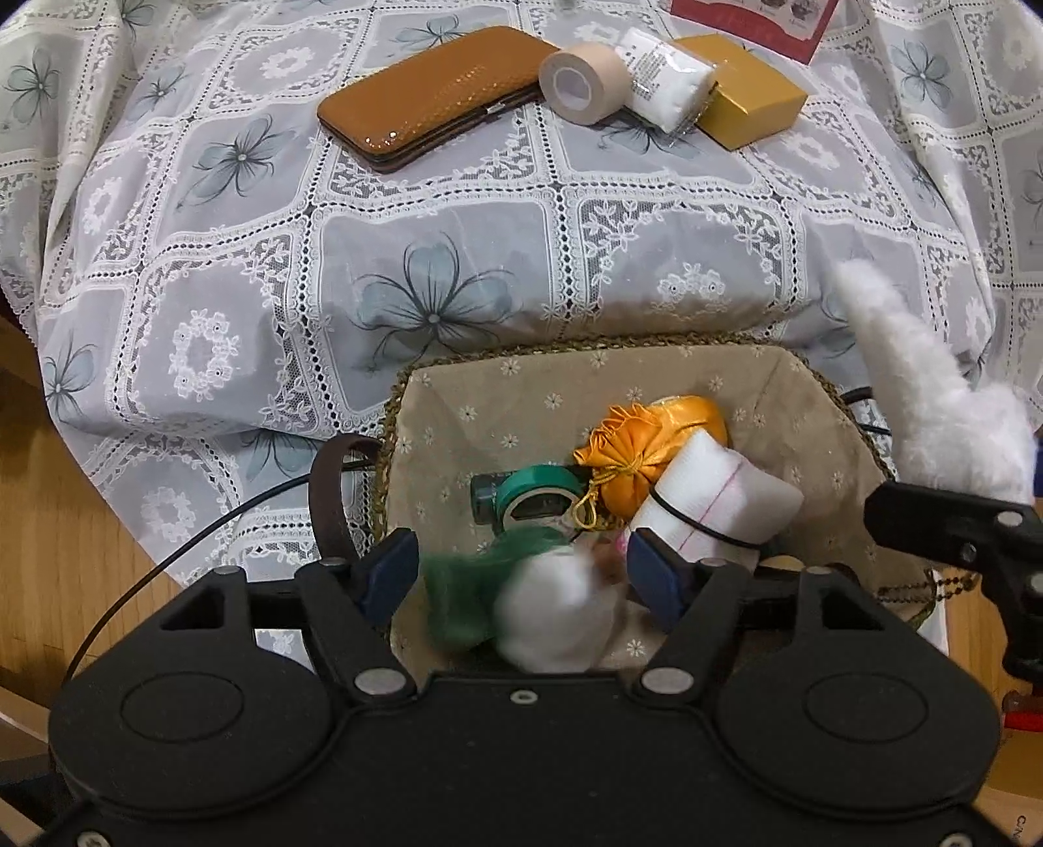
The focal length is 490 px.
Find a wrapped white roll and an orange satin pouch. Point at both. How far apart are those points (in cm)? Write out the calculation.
Wrapped white roll: pixel (665, 79), depth ~ 21.1 cm
Orange satin pouch: pixel (659, 444), depth ~ 22.8 cm
Gap in the image plane ~ 20.1 cm
Depth gap = 22.8 - 21.1 = 1.7 cm
Distance = sqrt(gap in the image plane**2 + depth gap**2) = sqrt(20.1**2 + 1.7**2) = 20.2 cm
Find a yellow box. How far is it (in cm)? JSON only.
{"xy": [750, 92], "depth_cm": 22.0}
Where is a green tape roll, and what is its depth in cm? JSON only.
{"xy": [538, 492], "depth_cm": 24.7}
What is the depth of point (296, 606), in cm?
8.7
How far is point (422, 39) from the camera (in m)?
0.273
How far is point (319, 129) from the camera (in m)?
0.233
